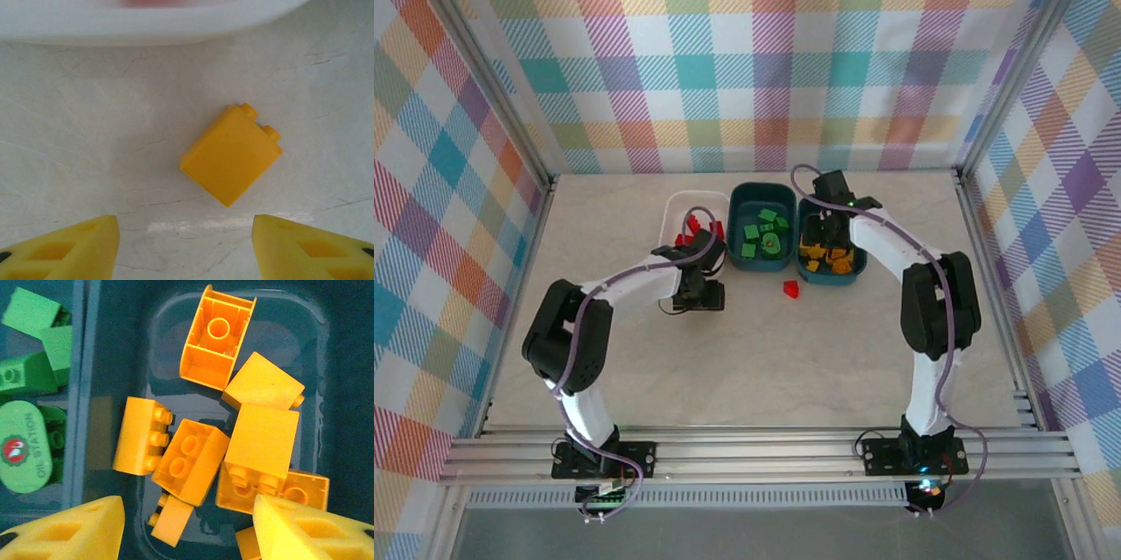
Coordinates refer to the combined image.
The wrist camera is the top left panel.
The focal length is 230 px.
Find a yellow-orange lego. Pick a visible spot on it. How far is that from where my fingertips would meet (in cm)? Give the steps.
Where the fingertips would meet: at (185, 227), depth ≈ 9.3 cm
Yellow-orange lego: at (231, 155), depth ≈ 10.4 cm
Ahead = object depth − fingertip depth = 10.4 − 9.3 = 1.1 cm
Right of the fingertips ≈ 2.1 cm
Down from the fingertips ≈ -2.9 cm
Straight-line distance = √(ahead² + right² + down²) = √(1.1² + 2.1² + (-2.9)²) = 3.7 cm
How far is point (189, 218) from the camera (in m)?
0.13
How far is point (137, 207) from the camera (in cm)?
12.4
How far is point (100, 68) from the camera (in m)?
0.11
